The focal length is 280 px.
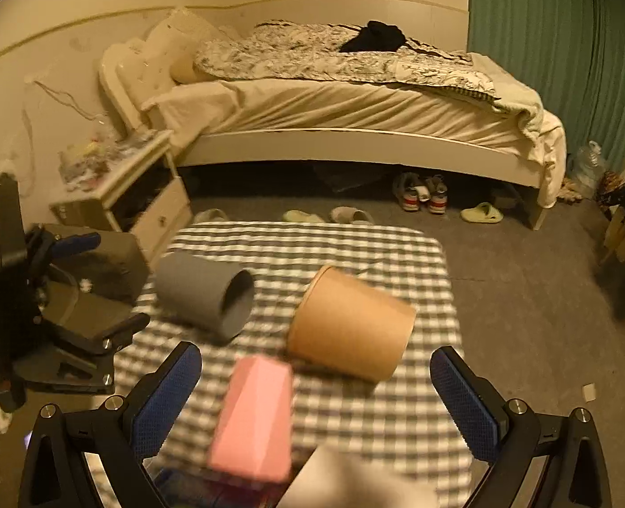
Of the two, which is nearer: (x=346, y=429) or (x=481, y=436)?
(x=481, y=436)

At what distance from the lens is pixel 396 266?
32.6 cm

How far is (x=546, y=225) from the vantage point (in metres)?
1.129

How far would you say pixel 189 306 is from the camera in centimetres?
24.4

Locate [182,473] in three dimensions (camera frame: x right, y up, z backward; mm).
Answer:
(-117, -191, -164)

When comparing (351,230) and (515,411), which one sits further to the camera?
(351,230)

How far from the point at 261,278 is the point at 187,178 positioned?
4.227 ft

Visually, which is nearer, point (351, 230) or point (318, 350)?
point (318, 350)

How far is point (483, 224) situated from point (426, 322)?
1.133 metres

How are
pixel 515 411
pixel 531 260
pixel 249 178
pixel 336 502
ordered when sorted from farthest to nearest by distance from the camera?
1. pixel 249 178
2. pixel 531 260
3. pixel 336 502
4. pixel 515 411

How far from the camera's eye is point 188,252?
0.360 m

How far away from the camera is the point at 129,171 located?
789 mm

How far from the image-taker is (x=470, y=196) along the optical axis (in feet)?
4.118

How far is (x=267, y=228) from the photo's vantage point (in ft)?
1.258

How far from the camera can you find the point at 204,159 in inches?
44.02

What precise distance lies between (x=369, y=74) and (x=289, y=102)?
12.77 inches

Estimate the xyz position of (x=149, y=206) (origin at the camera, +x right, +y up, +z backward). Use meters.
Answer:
(-0.714, 0.216, -1.050)

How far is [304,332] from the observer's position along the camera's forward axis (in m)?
0.203

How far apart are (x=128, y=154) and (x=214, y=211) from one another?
47.9cm

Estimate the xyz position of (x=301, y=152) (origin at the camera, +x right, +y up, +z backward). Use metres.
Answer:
(-0.046, 0.410, -1.058)

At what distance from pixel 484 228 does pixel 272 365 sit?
4.162 ft

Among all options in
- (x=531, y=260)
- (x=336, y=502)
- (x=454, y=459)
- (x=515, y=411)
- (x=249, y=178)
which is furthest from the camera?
(x=249, y=178)

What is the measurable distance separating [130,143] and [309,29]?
1177mm
